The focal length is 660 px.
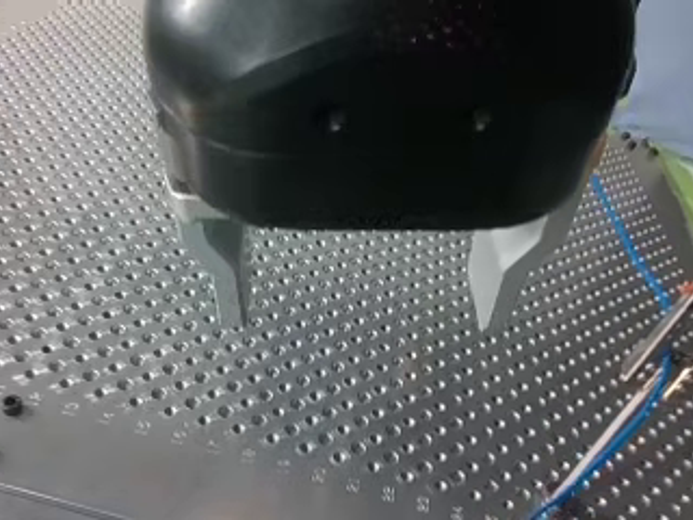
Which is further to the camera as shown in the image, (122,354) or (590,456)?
(122,354)

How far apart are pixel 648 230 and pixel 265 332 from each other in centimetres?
45.8

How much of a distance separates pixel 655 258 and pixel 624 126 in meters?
0.35

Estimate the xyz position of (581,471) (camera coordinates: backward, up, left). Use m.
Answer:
(-0.367, -0.117, -0.129)

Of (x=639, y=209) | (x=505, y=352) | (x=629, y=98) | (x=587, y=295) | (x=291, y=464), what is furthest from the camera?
(x=629, y=98)

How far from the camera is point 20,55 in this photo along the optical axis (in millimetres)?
649

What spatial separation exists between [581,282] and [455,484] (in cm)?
27.4

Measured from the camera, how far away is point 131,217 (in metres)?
0.49

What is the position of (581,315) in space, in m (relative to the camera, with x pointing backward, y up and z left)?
(-0.550, -0.046, -0.192)

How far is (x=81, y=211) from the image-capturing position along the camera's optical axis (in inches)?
19.03

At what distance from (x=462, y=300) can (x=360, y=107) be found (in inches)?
18.10

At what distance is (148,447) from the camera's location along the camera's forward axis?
0.34 m

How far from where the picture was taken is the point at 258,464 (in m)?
0.35

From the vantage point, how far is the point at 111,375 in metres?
0.37

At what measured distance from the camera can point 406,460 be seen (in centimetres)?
38.4

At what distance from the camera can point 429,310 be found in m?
0.50

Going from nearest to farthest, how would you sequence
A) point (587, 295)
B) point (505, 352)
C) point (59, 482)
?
point (59, 482)
point (505, 352)
point (587, 295)

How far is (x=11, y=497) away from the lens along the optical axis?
30.4 cm

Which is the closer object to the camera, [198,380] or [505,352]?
[198,380]

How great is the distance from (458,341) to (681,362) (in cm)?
18.2

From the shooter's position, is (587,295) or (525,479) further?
(587,295)

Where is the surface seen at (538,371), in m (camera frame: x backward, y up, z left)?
(-0.479, -0.080, -0.138)

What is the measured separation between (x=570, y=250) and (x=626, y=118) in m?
0.40
